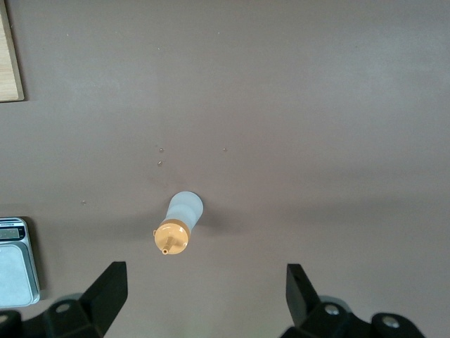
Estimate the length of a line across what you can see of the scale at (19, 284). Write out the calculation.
Actual size ≈ 19.6 cm
Opposite edges: (20, 218), (20, 306)
Apparent size = 306 - 218 = 88 px
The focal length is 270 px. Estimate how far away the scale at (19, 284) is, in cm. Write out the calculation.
Distance = focal length * actual size / apparent size = 270 * 19.6 / 88 = 60.1 cm
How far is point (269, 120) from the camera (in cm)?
54.6
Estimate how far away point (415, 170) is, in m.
0.563
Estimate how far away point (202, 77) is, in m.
0.531
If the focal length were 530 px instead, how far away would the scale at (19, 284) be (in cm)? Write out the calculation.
Distance = focal length * actual size / apparent size = 530 * 19.6 / 88 = 118.0 cm
